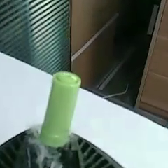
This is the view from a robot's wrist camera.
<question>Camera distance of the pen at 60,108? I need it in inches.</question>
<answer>I'd estimate 4.6 in.</answer>
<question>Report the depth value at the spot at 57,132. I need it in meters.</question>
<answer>About 0.121 m.</answer>
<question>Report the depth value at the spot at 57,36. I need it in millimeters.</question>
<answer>1255 mm, roughly.</answer>
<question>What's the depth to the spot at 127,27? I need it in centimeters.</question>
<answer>Somewhere near 184.1 cm.</answer>
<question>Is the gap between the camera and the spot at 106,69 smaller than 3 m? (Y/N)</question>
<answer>Y</answer>
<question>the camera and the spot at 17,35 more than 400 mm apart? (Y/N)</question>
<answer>Y</answer>
